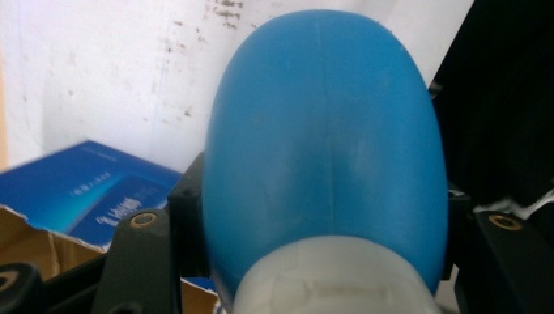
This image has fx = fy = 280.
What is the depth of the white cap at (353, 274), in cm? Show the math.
True span ≈ 3.5 cm
Edges: (246, 274), (418, 274)
Span in pixels = 418 - 246 = 172 px
Depth = focal length * true span / span in pixels = 280 * 3.5 / 172 = 5.7 cm
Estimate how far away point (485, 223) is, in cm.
7.0
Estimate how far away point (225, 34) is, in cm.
31.7
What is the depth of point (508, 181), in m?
0.39
